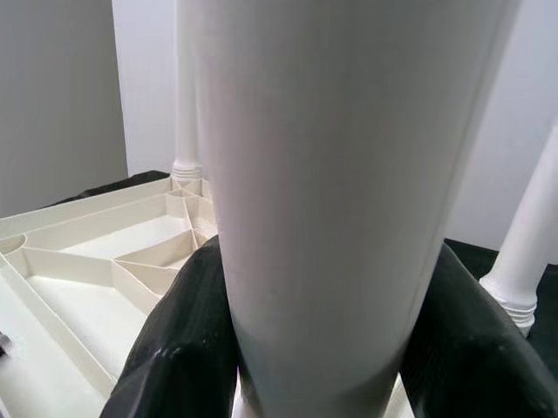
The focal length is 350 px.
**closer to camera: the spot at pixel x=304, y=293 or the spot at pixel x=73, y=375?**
The spot at pixel x=304, y=293

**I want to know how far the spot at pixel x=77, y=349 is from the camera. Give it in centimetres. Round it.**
Approx. 26 centimeters

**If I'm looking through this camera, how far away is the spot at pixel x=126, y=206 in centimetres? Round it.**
Approx. 48 centimeters

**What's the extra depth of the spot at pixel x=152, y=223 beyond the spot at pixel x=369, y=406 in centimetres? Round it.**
Approx. 43 centimeters

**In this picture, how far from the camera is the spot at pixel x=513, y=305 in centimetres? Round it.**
Approx. 32 centimeters

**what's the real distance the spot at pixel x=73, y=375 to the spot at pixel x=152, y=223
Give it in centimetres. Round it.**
Approx. 27 centimeters

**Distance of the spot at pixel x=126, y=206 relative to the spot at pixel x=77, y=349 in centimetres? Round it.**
Approx. 26 centimeters

